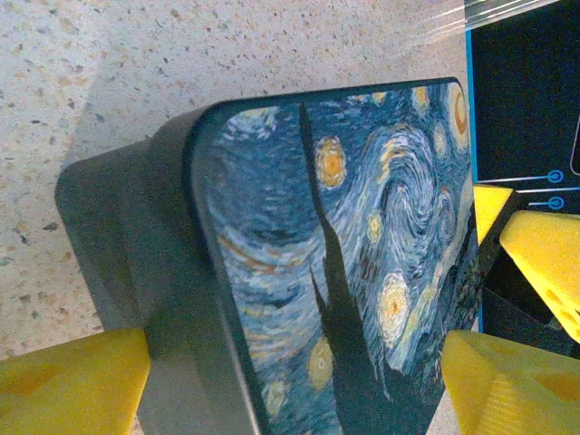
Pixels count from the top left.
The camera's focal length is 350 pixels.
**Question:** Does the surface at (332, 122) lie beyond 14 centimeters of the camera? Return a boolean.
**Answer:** false

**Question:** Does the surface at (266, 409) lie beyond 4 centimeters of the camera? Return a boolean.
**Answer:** true

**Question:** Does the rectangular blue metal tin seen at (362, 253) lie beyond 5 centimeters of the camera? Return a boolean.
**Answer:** true

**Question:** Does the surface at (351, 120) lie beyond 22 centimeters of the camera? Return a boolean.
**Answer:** false

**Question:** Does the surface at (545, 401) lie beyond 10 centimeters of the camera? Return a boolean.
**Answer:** false

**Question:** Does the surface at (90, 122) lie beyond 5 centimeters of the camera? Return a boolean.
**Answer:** true

